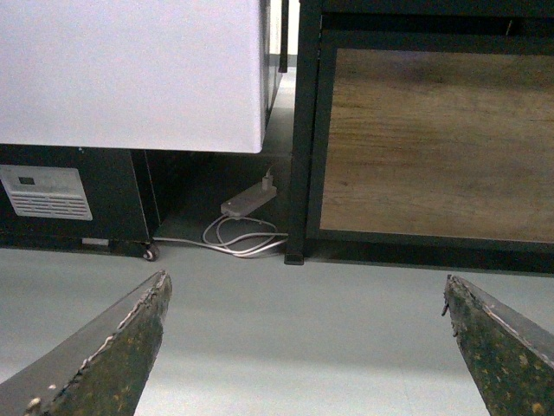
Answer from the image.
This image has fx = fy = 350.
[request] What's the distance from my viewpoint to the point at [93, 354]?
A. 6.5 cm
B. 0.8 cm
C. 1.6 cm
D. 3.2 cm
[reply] A
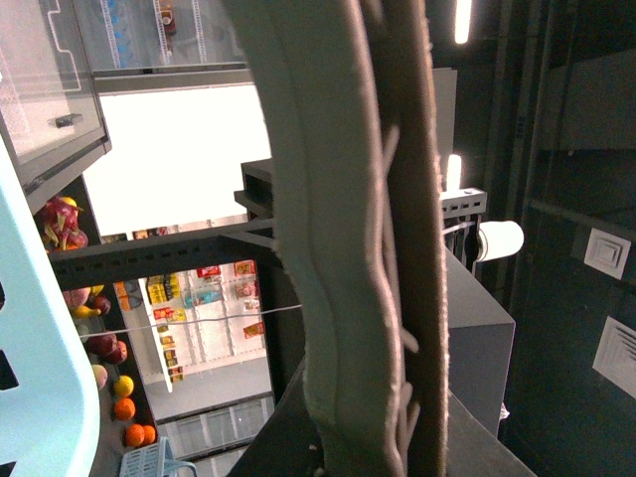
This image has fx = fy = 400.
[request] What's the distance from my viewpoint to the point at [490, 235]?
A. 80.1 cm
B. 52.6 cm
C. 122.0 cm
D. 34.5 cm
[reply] A
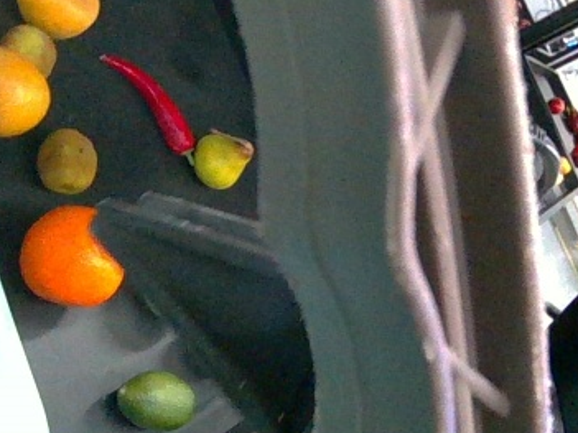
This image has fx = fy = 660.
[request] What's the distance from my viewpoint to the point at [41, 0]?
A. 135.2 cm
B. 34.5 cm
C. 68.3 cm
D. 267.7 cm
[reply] C
